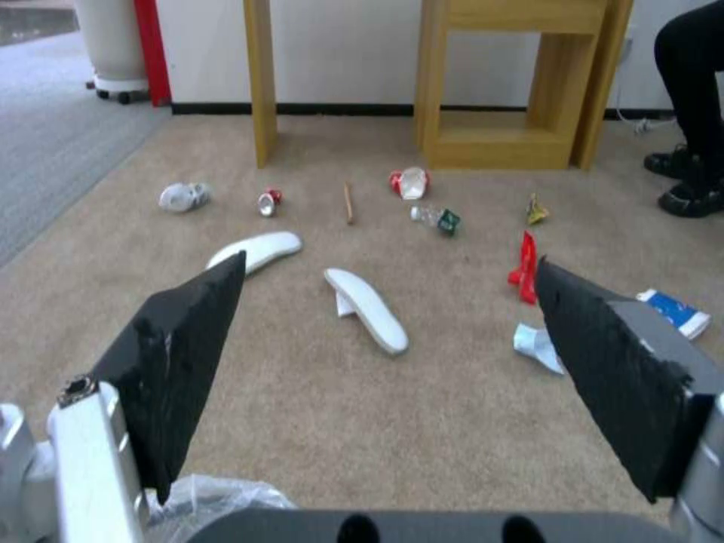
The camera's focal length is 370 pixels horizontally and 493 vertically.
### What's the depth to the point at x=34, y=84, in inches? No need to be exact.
91 inches

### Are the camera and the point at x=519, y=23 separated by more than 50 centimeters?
yes

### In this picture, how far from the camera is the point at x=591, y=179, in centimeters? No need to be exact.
141 centimeters

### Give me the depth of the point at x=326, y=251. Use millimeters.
1003 millimeters

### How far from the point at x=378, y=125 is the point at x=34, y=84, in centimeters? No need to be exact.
226 centimeters

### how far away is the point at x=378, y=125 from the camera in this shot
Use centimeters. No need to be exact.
183 centimeters

